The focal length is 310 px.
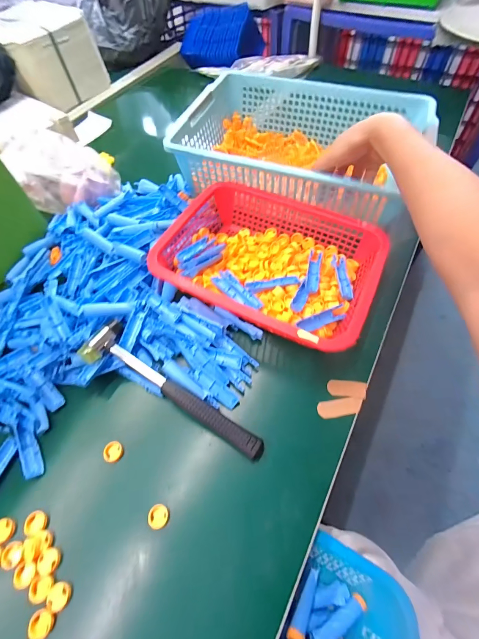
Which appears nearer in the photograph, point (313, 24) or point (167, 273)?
point (167, 273)

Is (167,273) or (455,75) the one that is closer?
(167,273)

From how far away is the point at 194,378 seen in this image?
0.38m

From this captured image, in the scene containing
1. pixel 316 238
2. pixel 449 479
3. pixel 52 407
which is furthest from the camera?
pixel 449 479

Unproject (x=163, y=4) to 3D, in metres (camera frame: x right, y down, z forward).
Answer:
(-0.233, -0.972, 0.948)

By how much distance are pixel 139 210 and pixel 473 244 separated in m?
0.47

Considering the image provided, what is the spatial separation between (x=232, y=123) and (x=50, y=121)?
0.39 meters

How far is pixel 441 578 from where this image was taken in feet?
2.81

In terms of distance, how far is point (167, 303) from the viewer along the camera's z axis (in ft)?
1.33

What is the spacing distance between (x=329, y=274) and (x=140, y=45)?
1.00m

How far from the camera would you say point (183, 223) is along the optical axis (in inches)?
17.51

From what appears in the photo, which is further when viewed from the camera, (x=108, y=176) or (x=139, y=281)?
(x=108, y=176)

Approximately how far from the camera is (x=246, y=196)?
491mm

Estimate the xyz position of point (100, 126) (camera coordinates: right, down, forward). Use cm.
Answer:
(-33.4, -46.3, 73.7)

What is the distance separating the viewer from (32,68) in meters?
0.72

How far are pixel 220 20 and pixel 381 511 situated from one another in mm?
1523

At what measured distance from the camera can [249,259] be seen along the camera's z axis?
47.0 centimetres

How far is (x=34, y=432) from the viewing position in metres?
0.36

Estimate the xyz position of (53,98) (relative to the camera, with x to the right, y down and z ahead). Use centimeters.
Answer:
(-47.2, -56.2, 78.0)

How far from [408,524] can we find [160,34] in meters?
1.68

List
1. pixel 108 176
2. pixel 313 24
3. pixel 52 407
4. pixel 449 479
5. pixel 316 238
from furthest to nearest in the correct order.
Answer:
pixel 449 479 → pixel 313 24 → pixel 108 176 → pixel 316 238 → pixel 52 407

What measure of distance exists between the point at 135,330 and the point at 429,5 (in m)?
0.98

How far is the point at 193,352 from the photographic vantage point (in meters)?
0.39
